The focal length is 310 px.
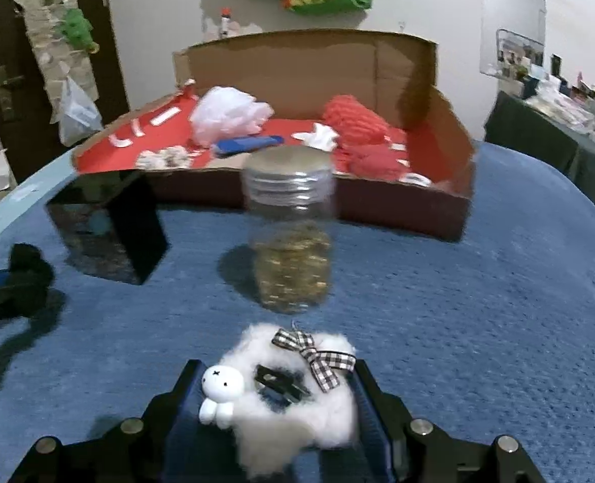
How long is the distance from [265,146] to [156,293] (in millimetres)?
197

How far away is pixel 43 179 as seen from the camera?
0.43 meters

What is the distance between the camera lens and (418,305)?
0.16 metres

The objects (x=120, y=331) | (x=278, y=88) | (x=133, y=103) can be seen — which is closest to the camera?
(x=120, y=331)

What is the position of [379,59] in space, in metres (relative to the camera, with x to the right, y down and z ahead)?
(0.110, -0.244, 0.352)

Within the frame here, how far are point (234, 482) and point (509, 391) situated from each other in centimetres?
13.3

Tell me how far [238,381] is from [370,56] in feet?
1.35

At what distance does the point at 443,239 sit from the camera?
0.21m

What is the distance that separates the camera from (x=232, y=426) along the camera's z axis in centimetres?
8.7

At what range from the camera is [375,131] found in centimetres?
29.7

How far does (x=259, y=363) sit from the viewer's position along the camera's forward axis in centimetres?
10.6

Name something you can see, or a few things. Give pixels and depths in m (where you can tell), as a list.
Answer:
- pompom (26,257): 0.137 m
- white fluffy hair clip (292,400): 0.094 m
- clear jar (290,235)
- cardboard box (457,220): 0.191 m

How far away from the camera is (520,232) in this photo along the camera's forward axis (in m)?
0.22

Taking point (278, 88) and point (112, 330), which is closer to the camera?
point (112, 330)

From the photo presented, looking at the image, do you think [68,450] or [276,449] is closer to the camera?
[68,450]

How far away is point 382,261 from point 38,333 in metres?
0.23

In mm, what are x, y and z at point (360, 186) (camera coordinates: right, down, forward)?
(40, -35, 194)

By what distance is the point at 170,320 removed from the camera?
0.16m
